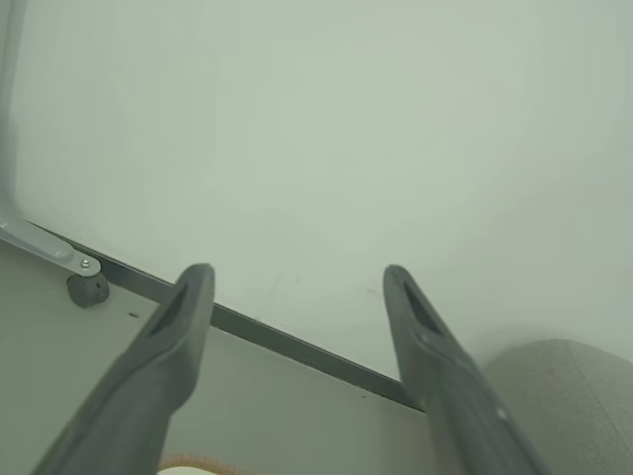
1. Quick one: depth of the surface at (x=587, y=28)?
Roughly 501 millimetres.
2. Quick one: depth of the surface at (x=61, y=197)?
Roughly 634 millimetres.
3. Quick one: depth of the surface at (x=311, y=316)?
Roughly 721 millimetres.
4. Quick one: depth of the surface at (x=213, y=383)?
Roughly 641 millimetres.
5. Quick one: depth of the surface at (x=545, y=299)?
Roughly 677 millimetres.
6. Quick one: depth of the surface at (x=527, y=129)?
Roughly 558 millimetres.
